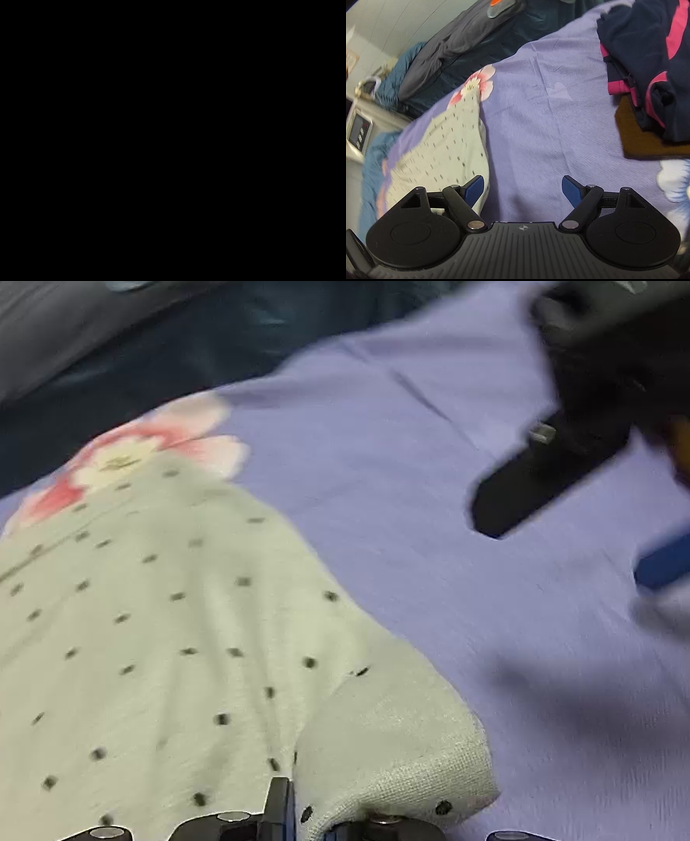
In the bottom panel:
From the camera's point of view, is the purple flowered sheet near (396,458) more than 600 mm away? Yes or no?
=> No.
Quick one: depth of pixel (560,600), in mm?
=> Its depth is about 221 mm.
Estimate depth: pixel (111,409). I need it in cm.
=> Somewhere near 62.9 cm.
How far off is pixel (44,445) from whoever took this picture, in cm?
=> 63.4 cm or so.
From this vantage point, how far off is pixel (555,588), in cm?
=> Pixel (555,588) sits about 22.5 cm away.
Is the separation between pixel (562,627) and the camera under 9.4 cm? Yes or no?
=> No.
